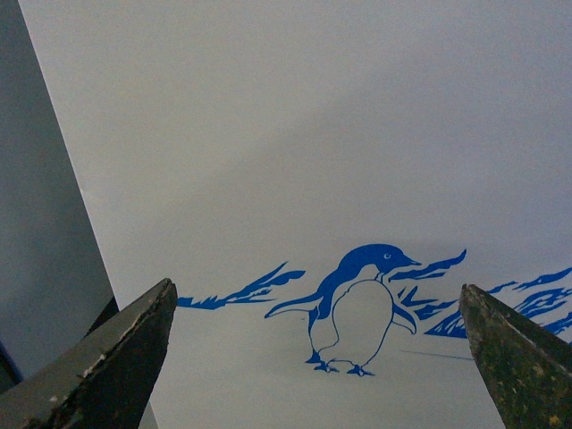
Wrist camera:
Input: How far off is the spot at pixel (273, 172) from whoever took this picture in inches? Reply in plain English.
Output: Along the camera's viewing axis, the spot at pixel (273, 172) is 8.1 inches out.
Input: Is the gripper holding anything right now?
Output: No, there is nothing held between its two fingers.
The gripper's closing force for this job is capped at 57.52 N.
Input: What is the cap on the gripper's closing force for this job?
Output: The closing force is capped at 57.52 N.
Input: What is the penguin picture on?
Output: It is on a plain white surface.
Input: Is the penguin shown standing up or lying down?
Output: Standing upright
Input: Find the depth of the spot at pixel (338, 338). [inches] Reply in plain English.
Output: Seen from the camera, the spot at pixel (338, 338) lies at a depth of 10.3 inches.
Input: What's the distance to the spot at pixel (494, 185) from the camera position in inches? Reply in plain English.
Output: The camera is separated from the spot at pixel (494, 185) by 7.5 inches.
